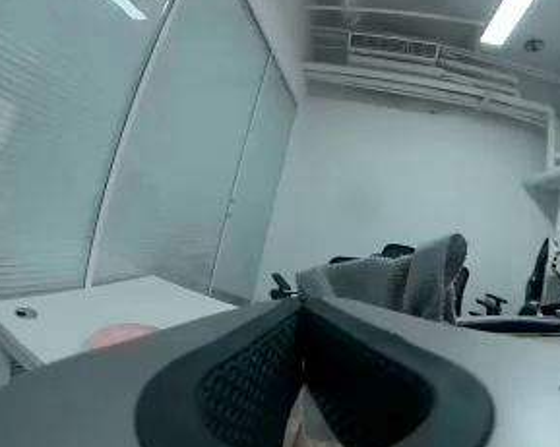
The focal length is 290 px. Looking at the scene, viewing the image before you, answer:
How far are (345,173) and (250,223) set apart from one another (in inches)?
45.09

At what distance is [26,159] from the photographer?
0.654m

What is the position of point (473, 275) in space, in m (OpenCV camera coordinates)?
(1.962, 0.611, 2.712)

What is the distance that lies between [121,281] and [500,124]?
12.176 ft

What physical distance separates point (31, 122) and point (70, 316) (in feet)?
1.799

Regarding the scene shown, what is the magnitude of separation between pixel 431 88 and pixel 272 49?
1.715 metres

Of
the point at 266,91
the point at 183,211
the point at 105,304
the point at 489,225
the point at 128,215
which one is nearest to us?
the point at 105,304

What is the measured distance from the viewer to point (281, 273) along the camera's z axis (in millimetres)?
3016

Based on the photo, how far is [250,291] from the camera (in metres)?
2.957

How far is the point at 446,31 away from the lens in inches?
91.37

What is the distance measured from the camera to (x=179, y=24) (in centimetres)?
101.5

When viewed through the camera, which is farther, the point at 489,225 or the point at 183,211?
the point at 489,225

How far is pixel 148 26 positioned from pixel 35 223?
2.556ft

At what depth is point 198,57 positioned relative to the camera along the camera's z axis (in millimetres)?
1218

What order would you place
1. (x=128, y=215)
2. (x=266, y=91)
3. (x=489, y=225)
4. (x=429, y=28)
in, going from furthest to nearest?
(x=489, y=225), (x=429, y=28), (x=266, y=91), (x=128, y=215)

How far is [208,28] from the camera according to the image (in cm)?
119.8

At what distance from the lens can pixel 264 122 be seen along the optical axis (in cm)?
222.0

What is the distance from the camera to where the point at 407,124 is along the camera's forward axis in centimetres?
284.6

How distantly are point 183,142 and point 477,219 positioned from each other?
2.897 m

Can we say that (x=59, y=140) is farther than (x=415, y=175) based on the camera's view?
No

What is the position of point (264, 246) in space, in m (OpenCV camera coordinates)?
(-0.158, 0.240, 3.040)

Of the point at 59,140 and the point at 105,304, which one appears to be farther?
the point at 105,304

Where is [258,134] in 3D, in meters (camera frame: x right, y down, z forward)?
(-0.170, -0.686, 2.188)
